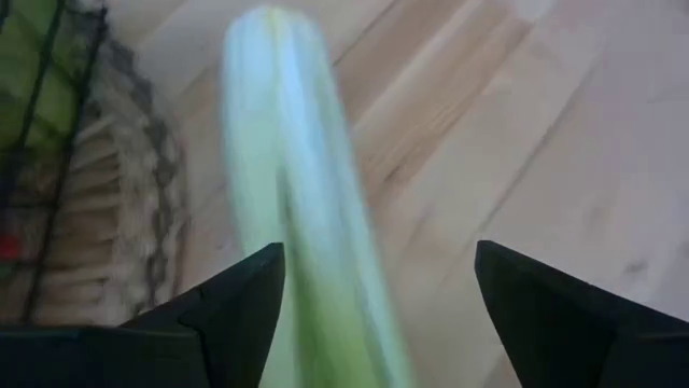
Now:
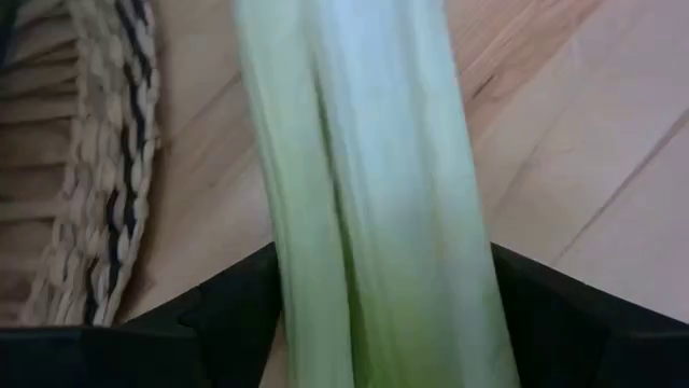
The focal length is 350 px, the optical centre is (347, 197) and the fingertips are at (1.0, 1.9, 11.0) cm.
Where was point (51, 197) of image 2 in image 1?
[105, 264]
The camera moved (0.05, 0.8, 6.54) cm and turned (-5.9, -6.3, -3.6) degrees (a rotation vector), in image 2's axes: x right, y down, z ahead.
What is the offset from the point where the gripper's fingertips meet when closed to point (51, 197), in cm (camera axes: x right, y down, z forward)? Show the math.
Same point in image 1: (105, 264)
Lens distortion: small
With the camera's turn undone = (105, 264) rotated by (5.9, 6.3, 3.6) degrees = (158, 211)
Shift in x = 158 - 51 = 107 px
Pixels from centre = 158 - 347 = -189 px
Depth = (focal length * move right - pixels from centre * move ahead) / shift = (350 * 0.05 - (-189) * 6.54) / 107 = (17.5 - (-1236.06)) / 107 = 1253.56 / 107 = 11.7 cm
Right of the camera ~ -10.1 cm
Down from the camera ~ 0.0 cm
From the fingertips = (right, down, depth) - fingertips = (-10.1, 0.0, 11.7) - (1.0, 1.9, 11.0) = (-11.1, -1.9, 0.7) cm
Would the fingertips close on that exact spot? no
